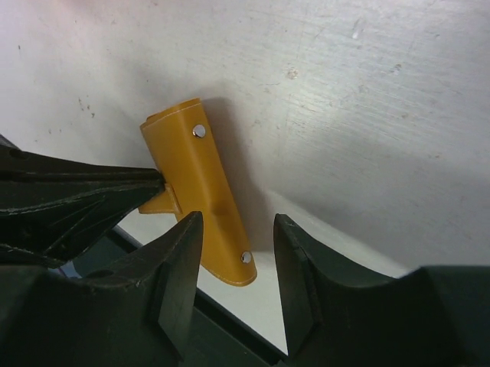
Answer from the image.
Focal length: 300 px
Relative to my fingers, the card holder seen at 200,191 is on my left.
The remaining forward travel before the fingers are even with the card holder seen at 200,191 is 0.8 inches.
